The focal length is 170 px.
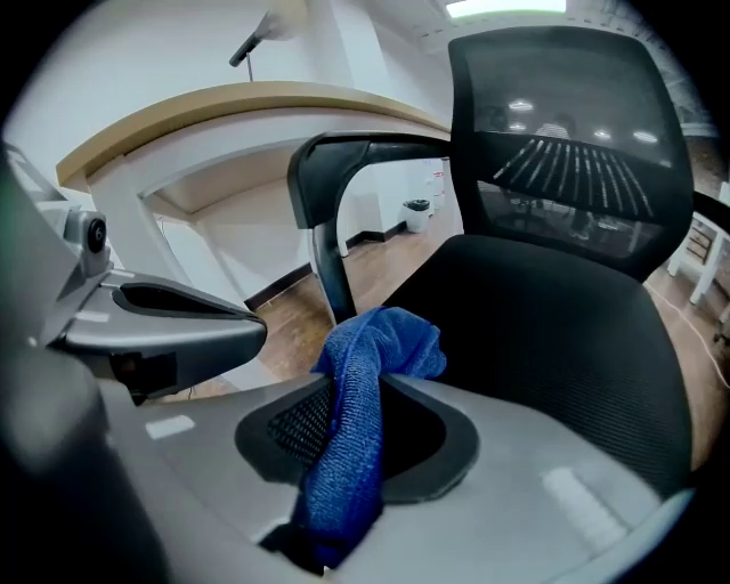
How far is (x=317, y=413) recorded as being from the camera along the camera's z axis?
83 millimetres

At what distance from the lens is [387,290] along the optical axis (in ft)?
3.416

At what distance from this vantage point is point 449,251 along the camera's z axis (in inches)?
12.93

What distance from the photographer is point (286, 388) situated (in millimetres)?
79

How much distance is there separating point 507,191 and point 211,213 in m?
1.317

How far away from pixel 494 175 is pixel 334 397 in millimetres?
421

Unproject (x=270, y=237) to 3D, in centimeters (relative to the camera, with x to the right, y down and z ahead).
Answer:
(-64.5, -38.6, 111.4)

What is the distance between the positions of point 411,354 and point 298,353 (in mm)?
793

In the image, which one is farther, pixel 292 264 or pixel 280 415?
pixel 292 264

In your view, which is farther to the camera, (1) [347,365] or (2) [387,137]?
(2) [387,137]

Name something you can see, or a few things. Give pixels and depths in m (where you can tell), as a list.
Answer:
- seat (546, 331)
- counter (228, 107)
- backrest (570, 161)
- armrest (331, 146): 0.124 m
- cloth (367, 342): 0.112 m

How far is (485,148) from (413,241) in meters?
1.342

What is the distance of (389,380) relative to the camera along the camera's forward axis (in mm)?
95

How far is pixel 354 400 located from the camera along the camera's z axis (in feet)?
0.279

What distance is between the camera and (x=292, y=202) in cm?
13.8

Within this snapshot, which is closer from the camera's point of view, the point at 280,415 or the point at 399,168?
the point at 280,415

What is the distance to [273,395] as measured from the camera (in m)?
0.070

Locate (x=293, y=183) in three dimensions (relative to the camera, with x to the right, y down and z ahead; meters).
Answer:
(-0.057, -0.091, 0.124)
